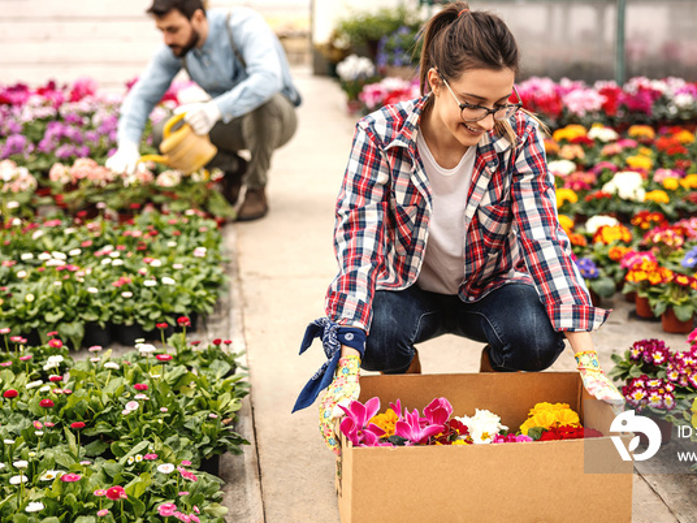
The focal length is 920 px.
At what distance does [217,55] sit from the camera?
4694 mm

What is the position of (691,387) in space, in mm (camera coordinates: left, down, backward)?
(-962, 352, -2572)

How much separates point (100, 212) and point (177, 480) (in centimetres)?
292

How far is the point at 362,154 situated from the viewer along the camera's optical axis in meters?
2.34

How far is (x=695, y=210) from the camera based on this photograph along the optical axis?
4799 mm

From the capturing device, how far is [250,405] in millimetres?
2912

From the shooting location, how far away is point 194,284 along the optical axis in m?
3.52

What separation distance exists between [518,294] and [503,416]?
1.08 feet

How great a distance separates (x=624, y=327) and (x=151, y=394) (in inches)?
74.5

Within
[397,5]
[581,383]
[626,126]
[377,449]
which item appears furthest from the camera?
[397,5]

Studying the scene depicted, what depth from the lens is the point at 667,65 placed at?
8041 mm

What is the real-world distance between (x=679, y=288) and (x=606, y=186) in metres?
1.50

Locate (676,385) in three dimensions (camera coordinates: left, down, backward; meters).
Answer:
(-0.93, 0.35, -2.59)

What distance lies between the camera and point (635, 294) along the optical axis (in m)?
3.78

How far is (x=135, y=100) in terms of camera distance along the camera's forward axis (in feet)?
15.4

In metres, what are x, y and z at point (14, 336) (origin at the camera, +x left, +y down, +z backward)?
(1.14, 0.25, -3.19)

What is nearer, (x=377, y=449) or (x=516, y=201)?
(x=377, y=449)

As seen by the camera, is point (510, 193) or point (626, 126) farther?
point (626, 126)

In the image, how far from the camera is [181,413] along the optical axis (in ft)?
8.19

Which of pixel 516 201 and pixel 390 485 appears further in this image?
pixel 516 201

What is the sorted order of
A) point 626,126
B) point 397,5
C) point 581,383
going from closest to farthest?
point 581,383 < point 626,126 < point 397,5

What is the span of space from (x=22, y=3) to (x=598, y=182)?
4.98 m

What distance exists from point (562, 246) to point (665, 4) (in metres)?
6.40
